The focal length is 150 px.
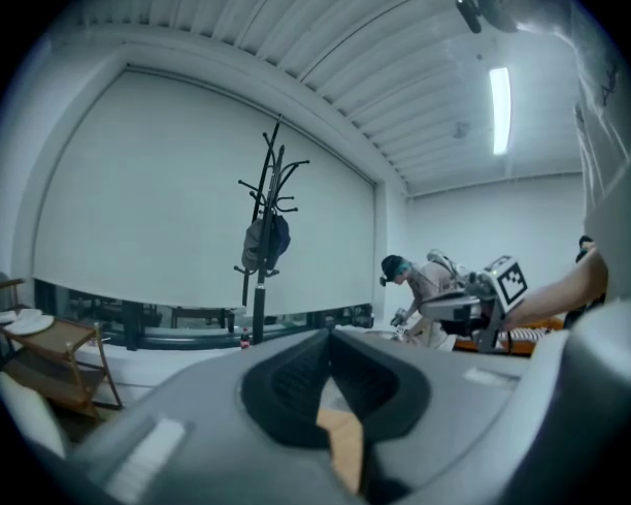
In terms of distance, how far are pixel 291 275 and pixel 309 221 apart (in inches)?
21.13

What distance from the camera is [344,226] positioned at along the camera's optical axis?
5.863ft

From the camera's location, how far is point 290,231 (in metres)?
1.333

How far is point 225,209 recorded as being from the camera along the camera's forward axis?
100.8 centimetres

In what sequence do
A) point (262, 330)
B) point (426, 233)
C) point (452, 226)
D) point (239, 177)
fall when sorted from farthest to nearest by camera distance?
1. point (426, 233)
2. point (452, 226)
3. point (239, 177)
4. point (262, 330)

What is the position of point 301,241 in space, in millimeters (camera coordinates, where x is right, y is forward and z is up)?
(-126, 1403, 103)

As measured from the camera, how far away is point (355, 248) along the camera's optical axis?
1.891m

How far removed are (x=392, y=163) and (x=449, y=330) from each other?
2.699 metres

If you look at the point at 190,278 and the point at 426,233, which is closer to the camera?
the point at 190,278

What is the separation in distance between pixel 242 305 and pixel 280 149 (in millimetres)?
1055

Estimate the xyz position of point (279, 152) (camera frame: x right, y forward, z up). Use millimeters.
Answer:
(-204, 779, 562)

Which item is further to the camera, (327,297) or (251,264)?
(327,297)

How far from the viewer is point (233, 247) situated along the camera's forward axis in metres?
1.041

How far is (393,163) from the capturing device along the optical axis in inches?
84.68

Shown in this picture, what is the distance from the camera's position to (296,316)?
161.7 cm

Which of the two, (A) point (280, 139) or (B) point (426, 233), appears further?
(B) point (426, 233)

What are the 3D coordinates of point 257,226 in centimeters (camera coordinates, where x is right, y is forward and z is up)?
(-28.4, 73.0, 12.6)

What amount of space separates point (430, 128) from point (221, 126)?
226.2 cm

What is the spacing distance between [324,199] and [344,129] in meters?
0.910

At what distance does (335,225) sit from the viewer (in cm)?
168.4

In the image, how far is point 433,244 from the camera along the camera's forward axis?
7.780 feet

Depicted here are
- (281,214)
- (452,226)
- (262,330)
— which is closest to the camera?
(262,330)

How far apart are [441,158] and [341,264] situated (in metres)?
2.255
